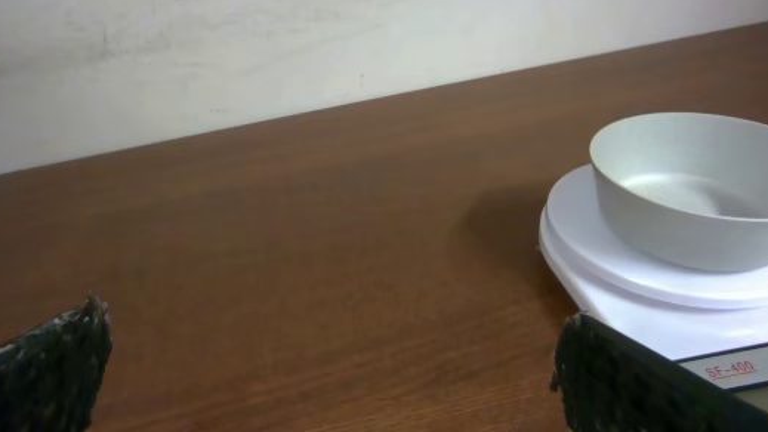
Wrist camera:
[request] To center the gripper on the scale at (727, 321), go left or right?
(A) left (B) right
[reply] (B)
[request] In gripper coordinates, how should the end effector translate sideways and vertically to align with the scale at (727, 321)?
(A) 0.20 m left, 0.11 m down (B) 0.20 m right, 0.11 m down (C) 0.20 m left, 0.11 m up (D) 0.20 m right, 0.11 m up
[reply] (B)
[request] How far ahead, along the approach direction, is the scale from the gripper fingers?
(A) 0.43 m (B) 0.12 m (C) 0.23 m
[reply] (B)
